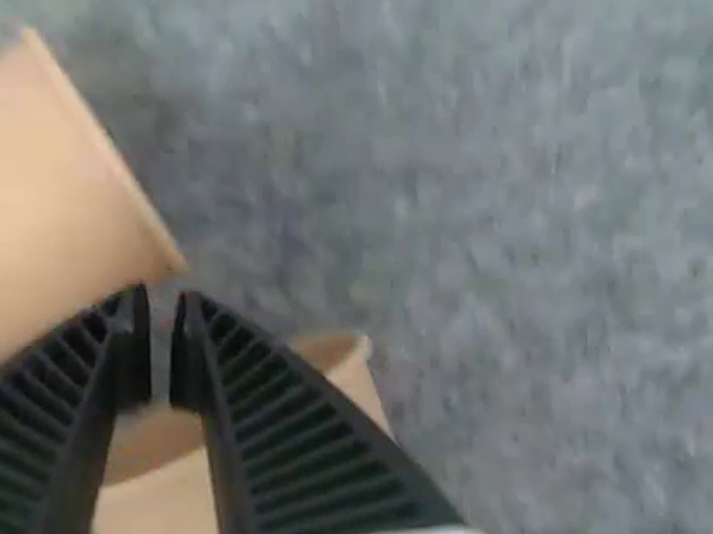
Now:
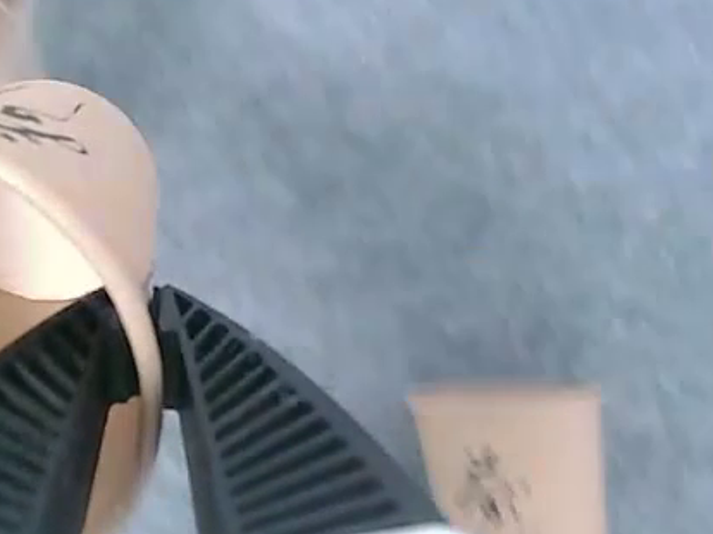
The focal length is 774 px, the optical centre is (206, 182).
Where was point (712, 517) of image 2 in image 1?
[606, 431]
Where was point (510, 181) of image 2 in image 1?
[186, 47]
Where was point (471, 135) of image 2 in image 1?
out of view
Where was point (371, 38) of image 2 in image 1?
out of view
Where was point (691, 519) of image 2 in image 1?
[578, 446]
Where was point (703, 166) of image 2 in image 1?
out of view
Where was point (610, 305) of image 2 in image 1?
[375, 177]
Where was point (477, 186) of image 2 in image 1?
[140, 71]
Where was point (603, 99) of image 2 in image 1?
out of view
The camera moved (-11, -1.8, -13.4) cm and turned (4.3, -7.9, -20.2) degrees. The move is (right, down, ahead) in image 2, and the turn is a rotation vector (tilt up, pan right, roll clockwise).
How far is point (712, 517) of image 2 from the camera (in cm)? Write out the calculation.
In image 1: (606, 431)
Lens distortion: small
With the camera's turn undone = (606, 431) rotated by (-4.3, 7.9, 20.2) degrees = (629, 677)
Disparity in y = 677 - 517 = 160 px
Pixels from centre = 677 - 182 = 495 px
Depth = (focal length * move down - pixels from centre * move ahead) / disparity = (774 * (-1.8) - 495 * (-13.4)) / 160 = (-1393.2 - (-6633)) / 160 = 5239.8 / 160 = 32.7 cm
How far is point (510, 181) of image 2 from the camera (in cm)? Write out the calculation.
In image 1: (186, 47)
Lens distortion: small
With the camera's turn undone = (186, 47) rotated by (-4.3, 7.9, 20.2) degrees = (328, 124)
Disparity in x = 328 - 510 = -182 px
Pixels from centre = 328 - 206 = 122 px
Depth = (focal length * move right - pixels from centre * move ahead) / disparity = (774 * (-11) - 122 * (-13.4)) / (-182) = (-8514 - (-1634.8)) / (-182) = -6879.2 / (-182) = 37.8 cm
